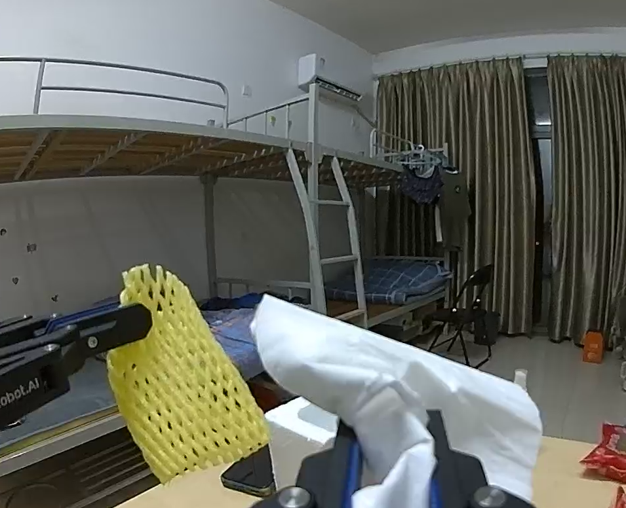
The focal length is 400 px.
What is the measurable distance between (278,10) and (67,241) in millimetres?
2601

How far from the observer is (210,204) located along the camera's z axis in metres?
2.756

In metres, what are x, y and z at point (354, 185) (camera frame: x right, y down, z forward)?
(0.385, -0.657, 3.806)

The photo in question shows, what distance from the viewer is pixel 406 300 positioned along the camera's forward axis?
10.225 feet

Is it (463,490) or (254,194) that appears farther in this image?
(254,194)

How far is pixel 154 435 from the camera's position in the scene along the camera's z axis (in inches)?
7.44

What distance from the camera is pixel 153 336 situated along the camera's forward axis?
0.661 feet

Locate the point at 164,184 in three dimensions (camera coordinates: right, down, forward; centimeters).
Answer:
(-98.2, -47.7, 250.5)

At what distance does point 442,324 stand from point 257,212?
1880 millimetres

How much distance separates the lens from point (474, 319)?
302.7 centimetres

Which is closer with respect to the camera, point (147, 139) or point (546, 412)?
point (147, 139)

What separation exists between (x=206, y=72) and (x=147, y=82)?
19.20 inches

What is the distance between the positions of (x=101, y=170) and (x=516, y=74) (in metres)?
3.513

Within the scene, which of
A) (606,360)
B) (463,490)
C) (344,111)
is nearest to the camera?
(463,490)

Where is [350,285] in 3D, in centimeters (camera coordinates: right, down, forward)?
(30.6, 26.1, 328.9)

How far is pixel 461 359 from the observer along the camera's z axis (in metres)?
2.860

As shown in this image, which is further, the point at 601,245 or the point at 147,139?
the point at 601,245

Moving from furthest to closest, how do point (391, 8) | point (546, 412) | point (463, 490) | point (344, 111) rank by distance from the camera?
point (344, 111) > point (391, 8) > point (546, 412) > point (463, 490)

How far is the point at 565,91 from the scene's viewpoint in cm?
292.3

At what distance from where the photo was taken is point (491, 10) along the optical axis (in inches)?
116.17

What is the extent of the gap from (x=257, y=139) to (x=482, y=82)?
8.912ft

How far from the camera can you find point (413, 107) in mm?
3962

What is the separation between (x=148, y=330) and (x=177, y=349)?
0.020 metres
